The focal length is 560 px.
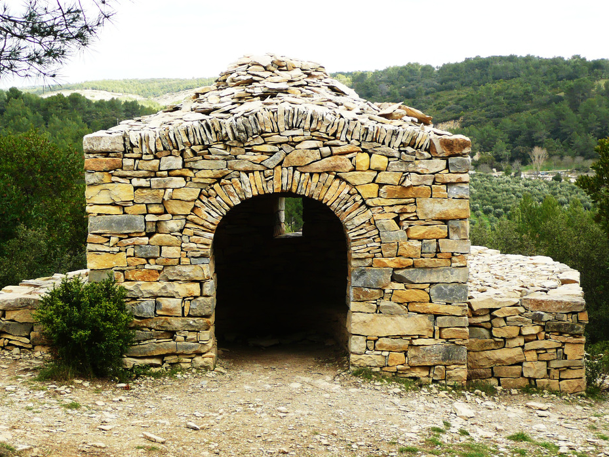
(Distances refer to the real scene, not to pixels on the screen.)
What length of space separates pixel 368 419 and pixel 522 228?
19.7m

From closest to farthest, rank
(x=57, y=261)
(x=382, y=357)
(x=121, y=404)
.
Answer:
(x=121, y=404)
(x=382, y=357)
(x=57, y=261)

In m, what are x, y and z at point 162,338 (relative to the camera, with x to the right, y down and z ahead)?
(-1.71, 1.33, 6.75)

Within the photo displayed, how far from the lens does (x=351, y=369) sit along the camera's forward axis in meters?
6.93

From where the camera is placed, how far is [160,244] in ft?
21.7

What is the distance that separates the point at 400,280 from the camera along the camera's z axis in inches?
266

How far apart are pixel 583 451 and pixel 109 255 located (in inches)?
213

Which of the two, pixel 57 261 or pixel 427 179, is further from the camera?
pixel 57 261

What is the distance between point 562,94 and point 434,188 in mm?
46118

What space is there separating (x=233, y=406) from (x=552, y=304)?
13.7 ft

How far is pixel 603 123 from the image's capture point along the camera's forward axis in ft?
133

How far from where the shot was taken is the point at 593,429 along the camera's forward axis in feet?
19.6

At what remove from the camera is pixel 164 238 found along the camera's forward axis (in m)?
6.60

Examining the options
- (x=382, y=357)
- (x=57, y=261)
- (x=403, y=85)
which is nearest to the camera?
(x=382, y=357)

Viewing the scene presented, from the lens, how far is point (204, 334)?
6.80 metres

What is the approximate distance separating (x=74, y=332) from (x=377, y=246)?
3559 mm

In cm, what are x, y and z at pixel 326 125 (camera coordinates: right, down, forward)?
(26, -121, 658)

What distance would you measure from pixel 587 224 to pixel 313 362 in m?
14.9

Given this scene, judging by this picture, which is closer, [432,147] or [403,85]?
[432,147]

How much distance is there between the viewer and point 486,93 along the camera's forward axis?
154 feet

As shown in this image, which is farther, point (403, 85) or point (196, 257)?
point (403, 85)

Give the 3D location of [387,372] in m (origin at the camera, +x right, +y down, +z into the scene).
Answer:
(1.00, 1.75, 6.86)

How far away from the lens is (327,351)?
8.40 meters
